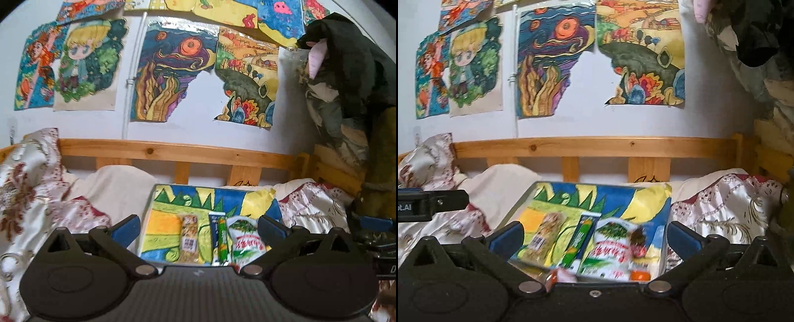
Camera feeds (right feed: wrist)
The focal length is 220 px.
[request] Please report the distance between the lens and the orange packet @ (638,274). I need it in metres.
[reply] Maybe 0.312m.
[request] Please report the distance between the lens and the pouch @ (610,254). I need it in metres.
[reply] Maybe 0.366m.
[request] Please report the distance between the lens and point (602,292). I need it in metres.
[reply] Maybe 0.053m.
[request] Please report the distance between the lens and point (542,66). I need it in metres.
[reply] Maybe 0.634m.
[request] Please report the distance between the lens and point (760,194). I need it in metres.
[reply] Maybe 0.331m.
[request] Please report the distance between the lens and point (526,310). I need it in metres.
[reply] Maybe 0.044m.
